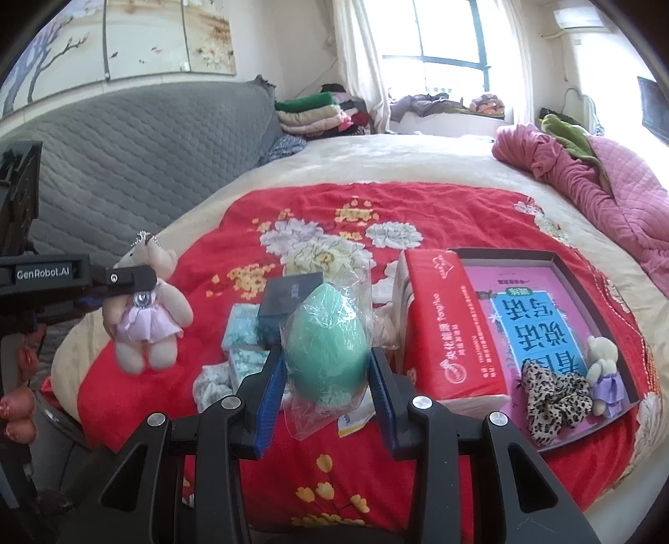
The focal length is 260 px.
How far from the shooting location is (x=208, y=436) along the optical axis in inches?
2.34

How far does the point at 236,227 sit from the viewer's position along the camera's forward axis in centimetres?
59.2

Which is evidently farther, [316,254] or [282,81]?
[282,81]

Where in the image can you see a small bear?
(603,364)

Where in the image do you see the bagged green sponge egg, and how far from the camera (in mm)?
(328, 347), 107 mm

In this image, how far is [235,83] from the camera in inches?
48.69

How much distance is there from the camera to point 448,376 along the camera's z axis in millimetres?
156

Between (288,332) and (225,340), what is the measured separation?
8.06 inches

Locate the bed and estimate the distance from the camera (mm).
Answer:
[293, 481], 182 mm

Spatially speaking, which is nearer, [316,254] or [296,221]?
[316,254]

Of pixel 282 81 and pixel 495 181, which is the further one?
pixel 282 81

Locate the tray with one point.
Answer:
[555, 260]

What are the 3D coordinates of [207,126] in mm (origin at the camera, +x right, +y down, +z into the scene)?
(-551, -723, 906)

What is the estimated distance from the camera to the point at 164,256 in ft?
0.560

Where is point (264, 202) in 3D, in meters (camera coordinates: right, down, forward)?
(-0.173, -0.225, 0.650)

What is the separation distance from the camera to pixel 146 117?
23.02 inches

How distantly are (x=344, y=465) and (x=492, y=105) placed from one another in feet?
11.009

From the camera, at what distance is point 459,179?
715 mm

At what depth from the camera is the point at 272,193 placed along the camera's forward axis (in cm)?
68.9

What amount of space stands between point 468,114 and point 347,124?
1.633 m

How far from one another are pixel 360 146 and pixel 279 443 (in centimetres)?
142.5
